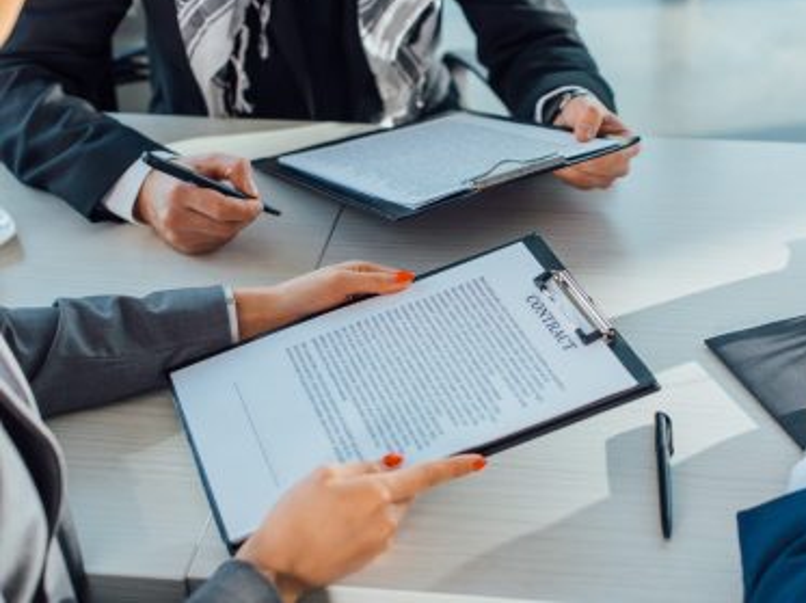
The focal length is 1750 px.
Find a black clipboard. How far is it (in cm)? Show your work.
Pixel: (513, 437)
Edges: (189, 441), (616, 333)
Apparent size = √((616 − 189)² + (441 − 333)²) = 440 px
Actual size ≈ 32.3 cm
Distance = focal length × actual size / apparent size = 1750 × 32.3 / 440 = 128.5 cm
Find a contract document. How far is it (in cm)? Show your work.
Pixel: (405, 379)
Edges: (189, 435), (608, 327)
Apparent size = √((608 − 189)² + (435 − 327)²) = 433 px
Actual size ≈ 30.5 cm
Distance = focal length × actual size / apparent size = 1750 × 30.5 / 433 = 123.3 cm
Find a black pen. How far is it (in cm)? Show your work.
Pixel: (195, 178)
Edges: (141, 156), (279, 212)
Apparent size = √((279 − 141)² + (212 − 156)²) = 149 px
Actual size ≈ 12.1 cm
Distance = focal length × actual size / apparent size = 1750 × 12.1 / 149 = 142.1 cm
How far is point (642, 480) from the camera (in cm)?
117.8
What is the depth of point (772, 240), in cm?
142.0
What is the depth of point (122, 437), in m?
1.22
